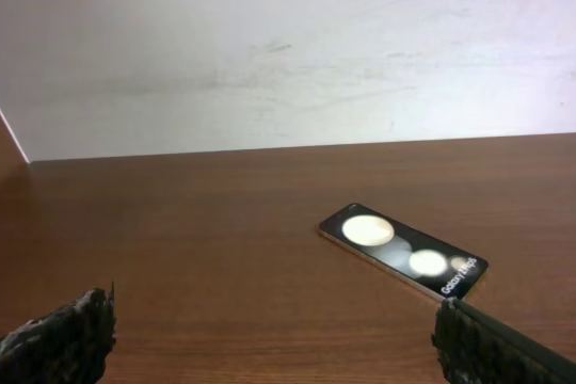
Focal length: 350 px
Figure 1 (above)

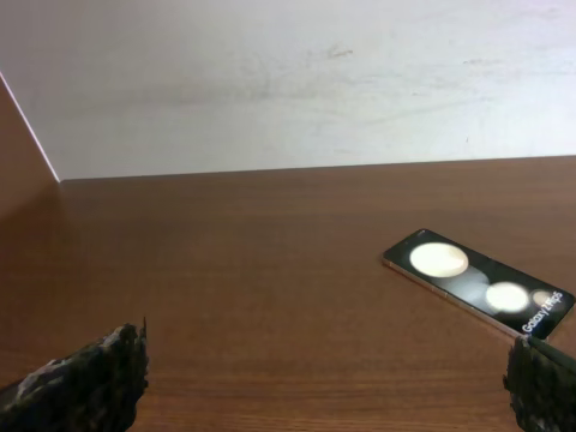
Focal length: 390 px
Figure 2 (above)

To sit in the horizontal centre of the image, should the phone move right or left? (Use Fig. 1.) left
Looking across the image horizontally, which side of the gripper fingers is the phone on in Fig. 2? right
